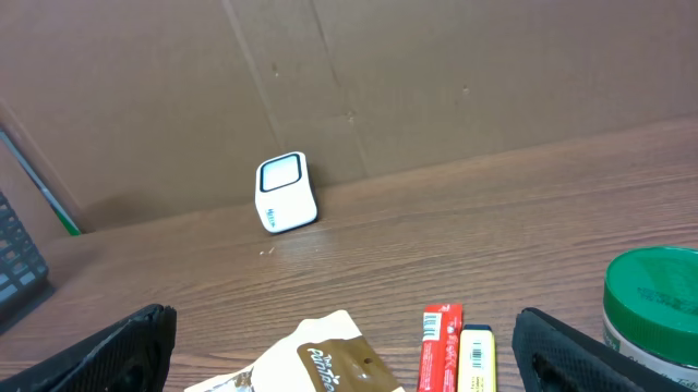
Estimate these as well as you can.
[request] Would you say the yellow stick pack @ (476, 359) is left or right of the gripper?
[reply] right
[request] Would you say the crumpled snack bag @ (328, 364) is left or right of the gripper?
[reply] left
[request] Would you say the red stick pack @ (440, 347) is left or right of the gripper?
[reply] right
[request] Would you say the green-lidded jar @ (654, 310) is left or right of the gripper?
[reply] right
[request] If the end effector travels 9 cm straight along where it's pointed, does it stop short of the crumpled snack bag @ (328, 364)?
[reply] yes
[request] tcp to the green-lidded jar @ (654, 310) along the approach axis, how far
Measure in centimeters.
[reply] 6.3 cm
